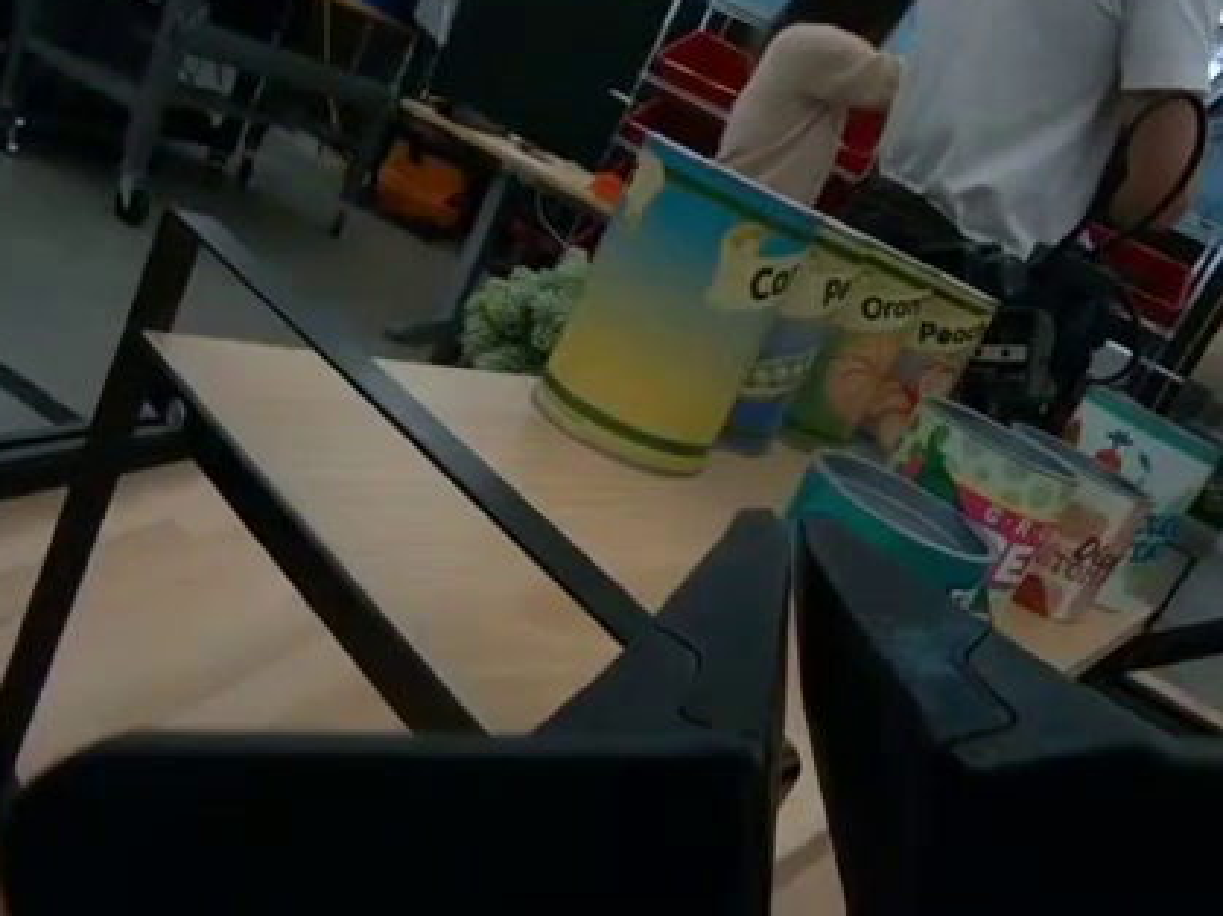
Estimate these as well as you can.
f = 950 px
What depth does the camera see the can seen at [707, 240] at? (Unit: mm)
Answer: Somewhere near 295 mm.
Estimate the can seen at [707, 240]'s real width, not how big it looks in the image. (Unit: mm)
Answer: 61 mm wide.
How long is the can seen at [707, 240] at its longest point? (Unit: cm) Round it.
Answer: around 10 cm
